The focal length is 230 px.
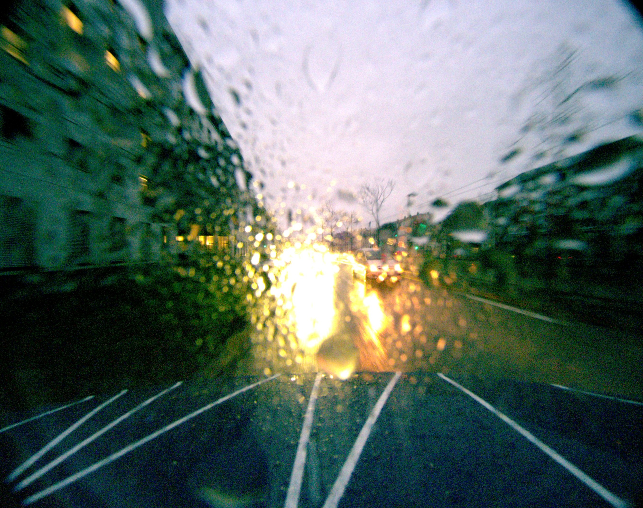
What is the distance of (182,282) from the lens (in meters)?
9.60

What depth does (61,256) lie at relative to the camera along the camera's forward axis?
11149mm

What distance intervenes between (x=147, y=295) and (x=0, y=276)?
753 centimetres

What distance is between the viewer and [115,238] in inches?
584

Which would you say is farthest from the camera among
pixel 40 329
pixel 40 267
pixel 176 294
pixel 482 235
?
pixel 482 235

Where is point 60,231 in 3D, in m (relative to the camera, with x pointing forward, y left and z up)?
(11.10, 12.47, 1.05)

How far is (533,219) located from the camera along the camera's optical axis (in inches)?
1628

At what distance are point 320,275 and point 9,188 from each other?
47.7 ft

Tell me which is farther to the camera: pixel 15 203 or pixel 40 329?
pixel 15 203

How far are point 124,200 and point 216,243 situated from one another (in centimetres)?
2162

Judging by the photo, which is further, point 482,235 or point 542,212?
point 482,235

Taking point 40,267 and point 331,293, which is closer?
point 331,293

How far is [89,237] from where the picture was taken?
42.1 ft

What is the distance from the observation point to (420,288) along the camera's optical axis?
929 centimetres

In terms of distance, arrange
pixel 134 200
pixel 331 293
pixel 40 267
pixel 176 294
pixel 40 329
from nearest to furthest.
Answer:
1. pixel 40 329
2. pixel 176 294
3. pixel 331 293
4. pixel 40 267
5. pixel 134 200

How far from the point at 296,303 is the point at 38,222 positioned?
482 inches

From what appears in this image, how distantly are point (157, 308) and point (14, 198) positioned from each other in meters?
9.88

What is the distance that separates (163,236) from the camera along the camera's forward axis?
68.2 feet

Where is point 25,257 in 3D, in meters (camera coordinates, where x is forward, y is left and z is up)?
(9.82, 12.54, -0.15)

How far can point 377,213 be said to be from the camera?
65.3 ft

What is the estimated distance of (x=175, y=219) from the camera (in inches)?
284

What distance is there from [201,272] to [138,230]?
770 cm

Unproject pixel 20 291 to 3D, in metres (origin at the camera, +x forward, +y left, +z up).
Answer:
(6.87, 8.91, -1.11)
